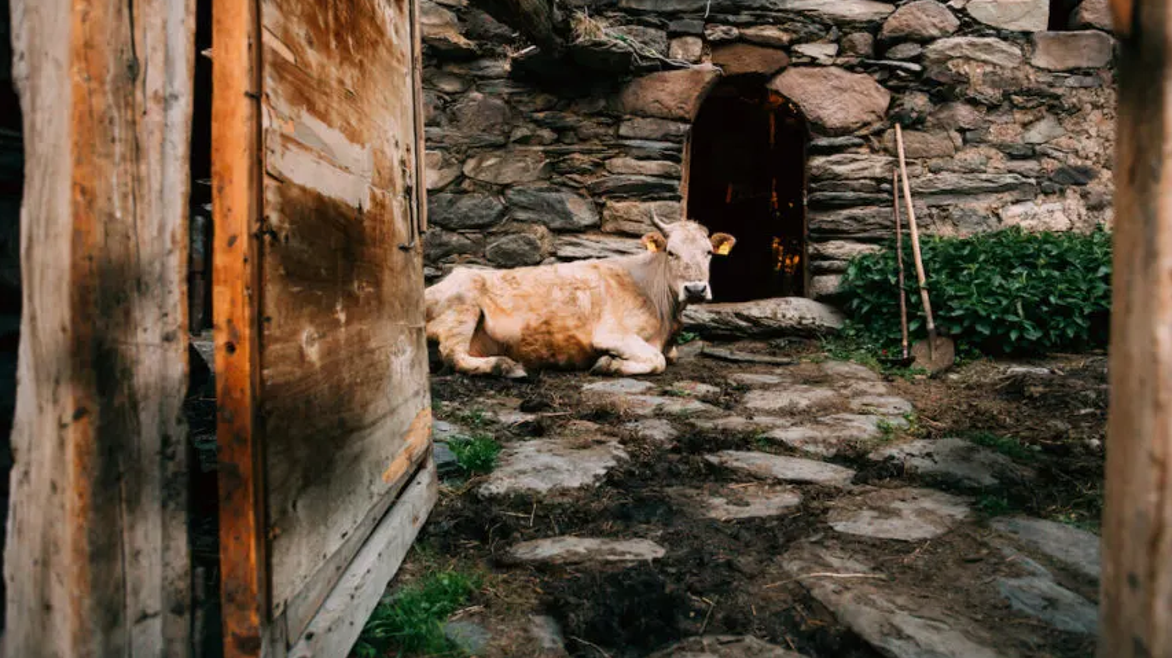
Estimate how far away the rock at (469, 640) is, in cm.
157.5
